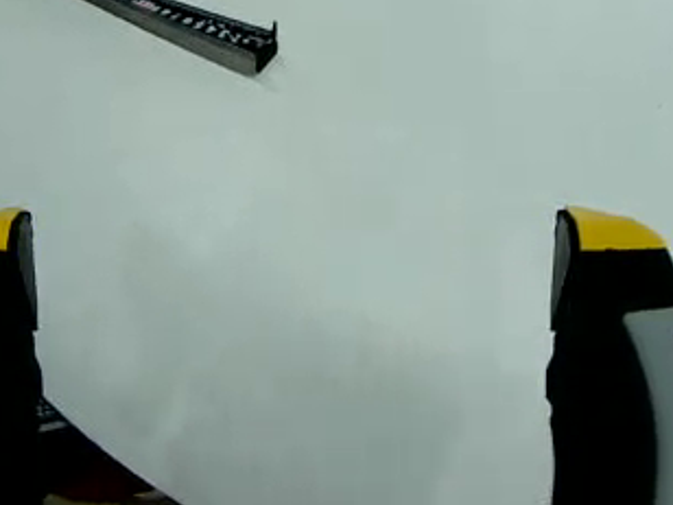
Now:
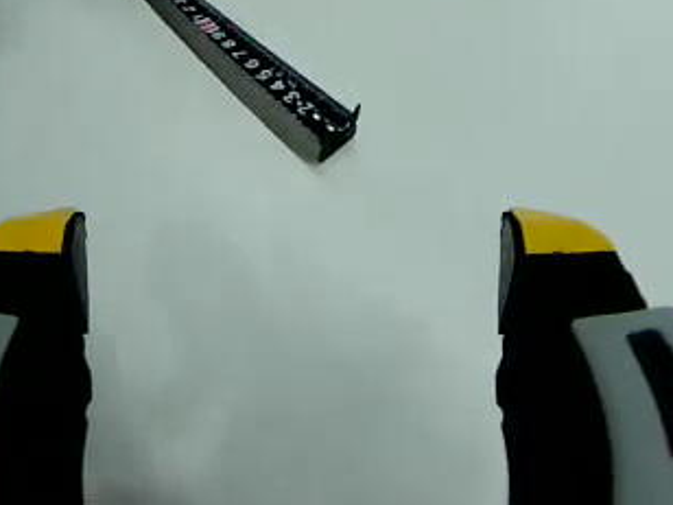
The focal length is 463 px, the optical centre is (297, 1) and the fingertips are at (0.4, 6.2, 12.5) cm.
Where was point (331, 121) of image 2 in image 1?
[257, 40]
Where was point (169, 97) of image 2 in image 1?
[129, 62]
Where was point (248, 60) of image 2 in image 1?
[183, 19]
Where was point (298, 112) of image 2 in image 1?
[232, 42]
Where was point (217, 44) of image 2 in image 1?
[157, 15]
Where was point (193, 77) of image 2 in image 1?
[143, 47]
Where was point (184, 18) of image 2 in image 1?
[125, 6]
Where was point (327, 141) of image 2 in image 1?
[259, 56]
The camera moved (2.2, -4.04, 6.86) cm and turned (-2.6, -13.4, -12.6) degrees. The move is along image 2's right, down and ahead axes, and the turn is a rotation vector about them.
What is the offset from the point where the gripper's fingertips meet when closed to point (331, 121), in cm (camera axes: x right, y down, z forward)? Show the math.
Match in image 1: (257, 40)
Lens distortion: small
Without the rotation = (257, 40) rotated by (2.6, 13.4, 12.6) degrees = (360, 21)
Shift in y = 21 - 121 = -100 px
Pixels from centre = 21 - 1 = 20 px
Depth = (focal length * move down - pixels from centre * move ahead) / shift = (463 * (-4.04) - 20 * 6.86) / (-100) = (-1870.52 - 137.2) / (-100) = -2007.72 / (-100) = 20.1 cm
Right of the camera ~ 1.5 cm
Down from the camera ~ 5.4 cm
Offset = (right, down, depth) - fingertips = (1.5, 5.4, 20.1) - (0.4, 6.2, 12.5) = (1.1, -0.8, 7.6) cm
Between the fingers? no
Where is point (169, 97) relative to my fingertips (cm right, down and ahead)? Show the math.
Match in image 1: (129, 62)
Lens distortion: small
Without the rotation = (129, 62) rotated by (2.6, 13.4, 12.6) degrees = (237, 14)
Shift in y = 14 - 97 = -83 px
Pixels from centre = 14 - 1 = 13 px
Depth = (focal length * move down - pixels from centre * move ahead) / shift = (463 * (-4.04) - 13 * 6.86) / (-83) = (-1870.52 - 89.18) / (-83) = -1959.7 / (-83) = 23.6 cm
Right of the camera ~ -6.8 cm
Down from the camera ~ 5.1 cm
Offset = (right, down, depth) - fingertips = (-6.8, 5.1, 23.6) - (0.4, 6.2, 12.5) = (-7.2, -1.1, 11.1) cm
Between the fingers? no
